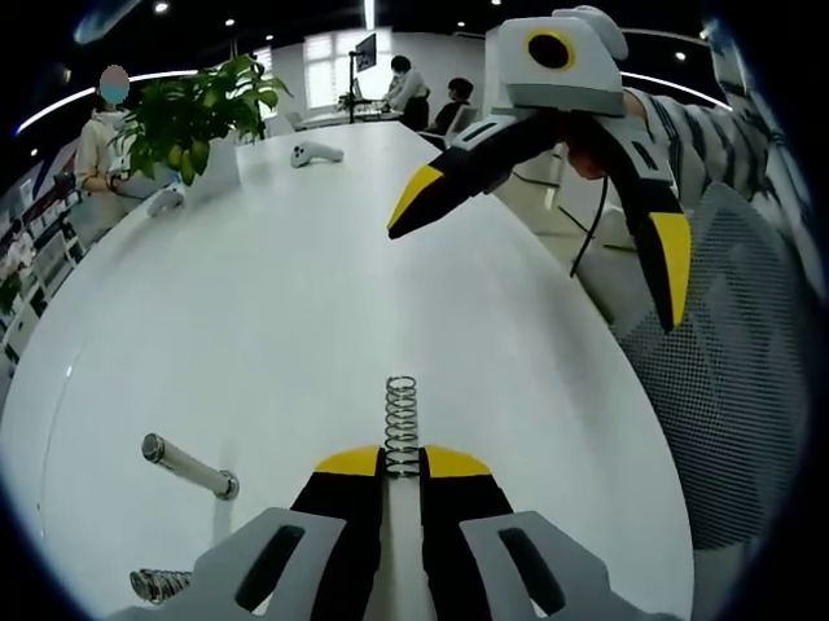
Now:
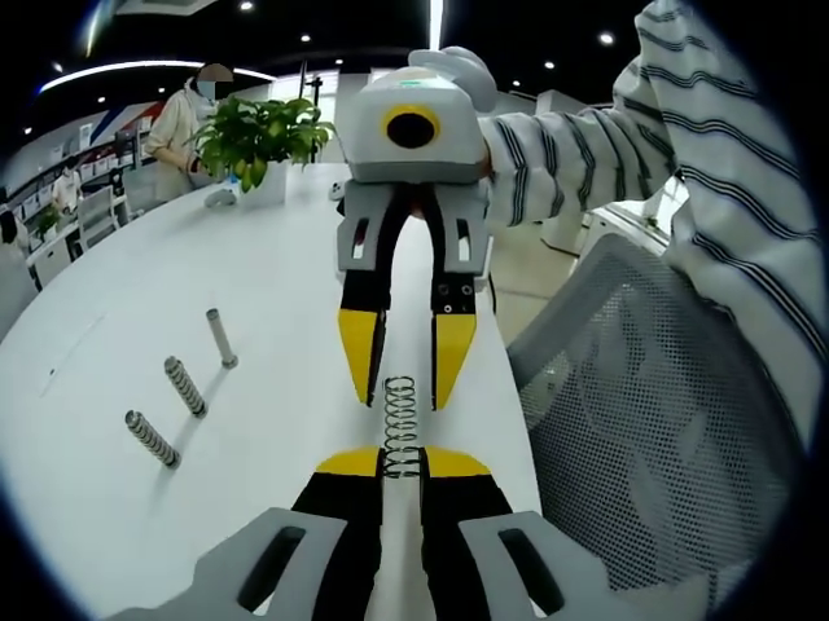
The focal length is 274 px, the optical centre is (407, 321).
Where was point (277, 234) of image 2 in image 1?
[238, 223]
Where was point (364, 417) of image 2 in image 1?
hidden
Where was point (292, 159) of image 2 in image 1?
[238, 133]
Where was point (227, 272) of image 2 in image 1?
[179, 299]
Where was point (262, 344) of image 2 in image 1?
[267, 435]
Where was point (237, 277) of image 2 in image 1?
[194, 304]
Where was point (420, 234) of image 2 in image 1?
hidden
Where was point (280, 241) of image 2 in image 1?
[244, 231]
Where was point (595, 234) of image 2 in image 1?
hidden
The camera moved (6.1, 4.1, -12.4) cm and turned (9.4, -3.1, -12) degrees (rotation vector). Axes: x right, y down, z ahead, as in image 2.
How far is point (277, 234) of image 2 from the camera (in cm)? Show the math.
Match in image 1: (238, 223)
Lens distortion: too large to triangulate
Depth by eye ≈ 46.8 cm
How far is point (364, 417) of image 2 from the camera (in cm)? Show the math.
Match in image 1: hidden, so can't triangulate
Depth by eye ≈ 19.8 cm
